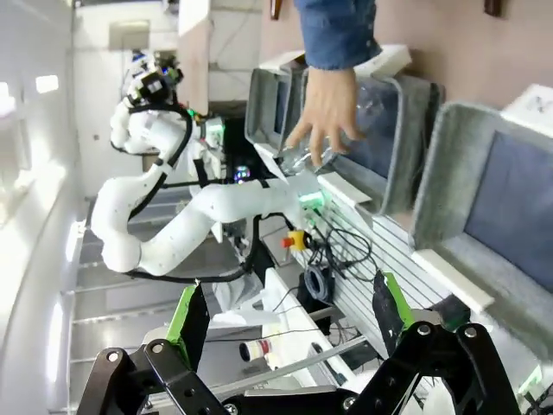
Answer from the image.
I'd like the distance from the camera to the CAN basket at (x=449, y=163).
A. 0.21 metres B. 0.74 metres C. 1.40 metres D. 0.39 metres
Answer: D
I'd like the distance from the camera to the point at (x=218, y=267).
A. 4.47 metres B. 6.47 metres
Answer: A
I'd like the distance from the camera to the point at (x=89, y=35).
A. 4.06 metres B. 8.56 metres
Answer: A
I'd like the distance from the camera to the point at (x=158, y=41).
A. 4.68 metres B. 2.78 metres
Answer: A
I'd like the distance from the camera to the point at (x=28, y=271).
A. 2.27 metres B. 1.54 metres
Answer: A
